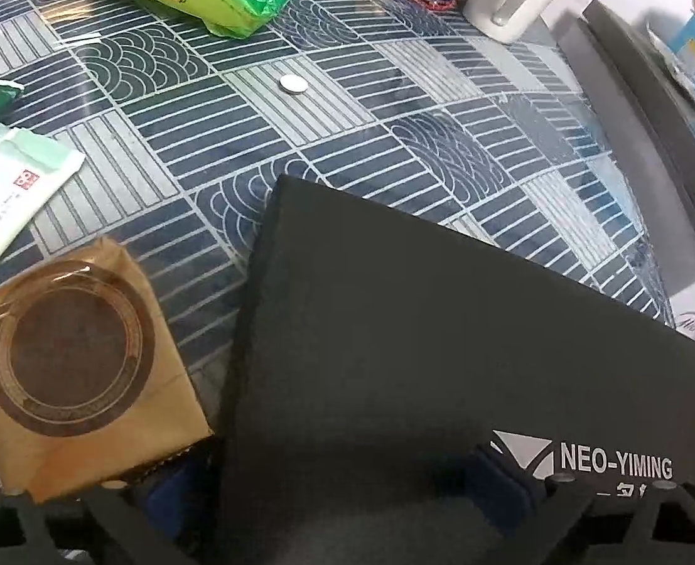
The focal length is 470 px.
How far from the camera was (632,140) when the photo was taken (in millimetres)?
522

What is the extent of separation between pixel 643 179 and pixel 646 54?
219mm

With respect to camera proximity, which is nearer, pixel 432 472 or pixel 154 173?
pixel 432 472

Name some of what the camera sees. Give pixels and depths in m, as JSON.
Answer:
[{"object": "creased brown paper packet", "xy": [78, 365], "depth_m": 0.125}]

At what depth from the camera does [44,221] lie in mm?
176

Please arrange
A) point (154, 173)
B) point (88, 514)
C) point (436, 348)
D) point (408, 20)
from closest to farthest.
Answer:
1. point (88, 514)
2. point (436, 348)
3. point (154, 173)
4. point (408, 20)

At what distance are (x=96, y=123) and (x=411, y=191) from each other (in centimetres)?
17.7

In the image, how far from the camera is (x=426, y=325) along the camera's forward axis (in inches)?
6.71

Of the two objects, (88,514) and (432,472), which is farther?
(432,472)

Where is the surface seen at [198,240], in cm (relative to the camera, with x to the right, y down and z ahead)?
(-6.5, -1.9, 20.0)

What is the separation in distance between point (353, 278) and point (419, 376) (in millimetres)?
42

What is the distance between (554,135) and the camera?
375mm

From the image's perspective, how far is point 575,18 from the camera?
65.7 centimetres

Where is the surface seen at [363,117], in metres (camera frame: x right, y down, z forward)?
(0.010, -0.104, 0.281)

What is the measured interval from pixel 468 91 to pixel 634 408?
0.27 m

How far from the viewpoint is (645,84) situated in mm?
505

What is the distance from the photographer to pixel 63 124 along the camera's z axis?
0.20 meters

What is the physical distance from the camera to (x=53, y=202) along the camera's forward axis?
0.596 feet
